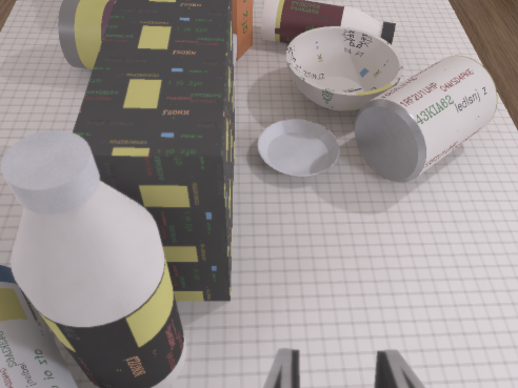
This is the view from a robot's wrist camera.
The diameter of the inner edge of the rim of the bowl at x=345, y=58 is 10.4 cm.
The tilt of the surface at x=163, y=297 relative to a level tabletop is 90 deg.
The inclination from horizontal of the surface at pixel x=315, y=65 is 44 deg.
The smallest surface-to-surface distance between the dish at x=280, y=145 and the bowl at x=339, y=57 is 1.8 cm.
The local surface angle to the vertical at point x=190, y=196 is 0 deg.
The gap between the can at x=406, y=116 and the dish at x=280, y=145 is 1.5 cm.
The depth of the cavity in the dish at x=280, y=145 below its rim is 0.9 cm.
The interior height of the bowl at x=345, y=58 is 3.8 cm.
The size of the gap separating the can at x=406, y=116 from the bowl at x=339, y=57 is 0.6 cm.
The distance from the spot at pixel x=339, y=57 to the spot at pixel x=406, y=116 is 16.7 cm.
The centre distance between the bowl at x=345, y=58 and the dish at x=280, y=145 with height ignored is 9.8 cm.
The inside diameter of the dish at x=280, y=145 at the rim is 7.1 cm.
